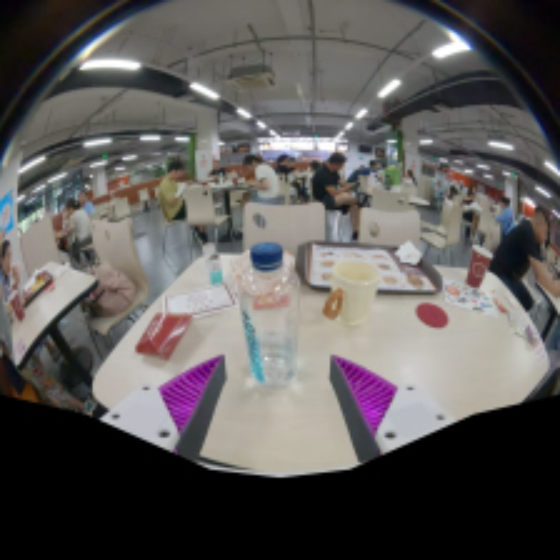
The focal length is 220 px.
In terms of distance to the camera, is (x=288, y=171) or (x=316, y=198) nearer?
(x=316, y=198)

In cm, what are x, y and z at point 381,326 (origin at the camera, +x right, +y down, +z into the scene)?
(19.9, 9.5, 39.7)

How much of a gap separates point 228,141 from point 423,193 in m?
6.577

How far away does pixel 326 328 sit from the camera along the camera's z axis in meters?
0.402

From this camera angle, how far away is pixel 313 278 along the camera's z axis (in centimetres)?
56.0

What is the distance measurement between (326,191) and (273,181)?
2.199ft

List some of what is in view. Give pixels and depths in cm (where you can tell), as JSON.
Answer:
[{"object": "light round table", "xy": [288, 428], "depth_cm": 23.3}, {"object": "clear plastic bottle", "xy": [266, 318]}, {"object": "dark tray", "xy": [391, 273], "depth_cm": 56.3}, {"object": "pale cup", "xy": [353, 296], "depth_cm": 36.5}, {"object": "small red disc", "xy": [433, 316], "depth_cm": 40.7}, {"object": "red packet", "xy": [168, 333], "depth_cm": 34.5}]

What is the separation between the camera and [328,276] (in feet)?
1.850

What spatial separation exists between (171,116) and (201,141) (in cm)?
145.3

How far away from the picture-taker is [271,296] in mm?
191

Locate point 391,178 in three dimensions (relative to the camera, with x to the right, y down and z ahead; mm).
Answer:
(1283, -1168, 2121)

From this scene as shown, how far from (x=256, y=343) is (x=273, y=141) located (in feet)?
25.590

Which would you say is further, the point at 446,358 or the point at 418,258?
the point at 418,258

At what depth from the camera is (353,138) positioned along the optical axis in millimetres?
6095

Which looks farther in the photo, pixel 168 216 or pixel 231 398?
pixel 168 216

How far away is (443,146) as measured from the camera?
174.65 inches

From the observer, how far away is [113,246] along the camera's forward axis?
96.5cm

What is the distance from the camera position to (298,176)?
3851 millimetres
